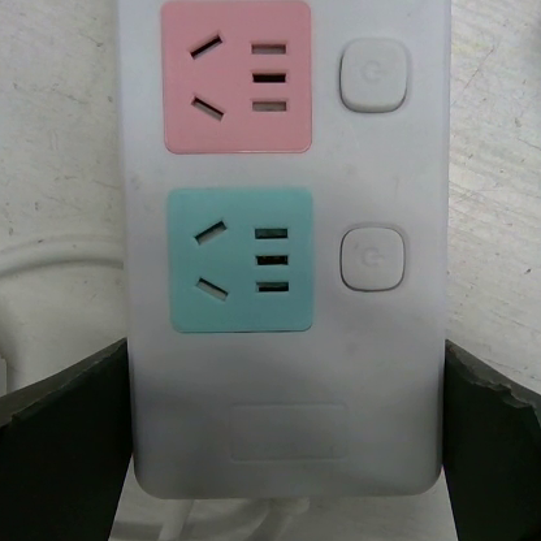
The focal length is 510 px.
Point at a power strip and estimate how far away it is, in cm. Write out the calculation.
Pixel: (286, 98)
Opposite edges: (128, 236), (446, 236)
Size in the image = 446 - 128 = 318 px
Real size ≈ 7.5 cm
Depth = focal length · real size / size in the image = 510 · 7.5 / 318 = 12.0 cm
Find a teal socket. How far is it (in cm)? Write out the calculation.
Pixel: (239, 241)
Opposite edges: (169, 260), (314, 260)
Size in the image = 314 - 169 = 145 px
Real size ≈ 3.4 cm
Depth = focal length · real size / size in the image = 510 · 3.4 / 145 = 12.0 cm
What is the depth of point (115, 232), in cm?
15.5
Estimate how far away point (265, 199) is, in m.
0.118
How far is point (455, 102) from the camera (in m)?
0.147
